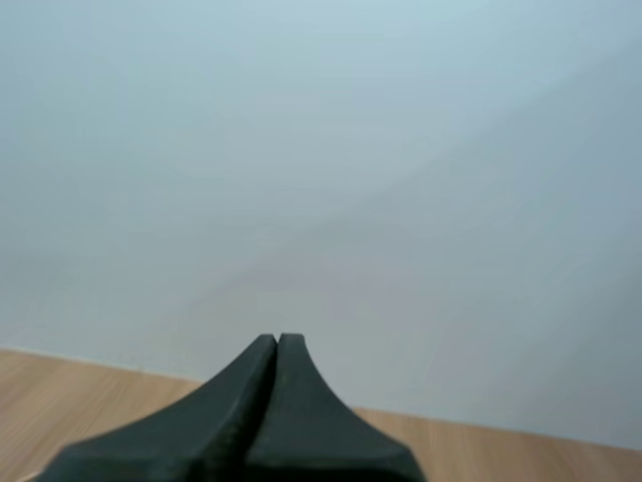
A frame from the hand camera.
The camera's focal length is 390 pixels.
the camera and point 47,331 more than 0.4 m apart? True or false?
true
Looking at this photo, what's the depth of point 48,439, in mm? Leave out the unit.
452
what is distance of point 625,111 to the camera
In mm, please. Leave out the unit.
384
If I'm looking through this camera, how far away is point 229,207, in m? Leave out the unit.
0.469
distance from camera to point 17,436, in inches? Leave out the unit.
17.8
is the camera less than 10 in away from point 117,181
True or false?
false
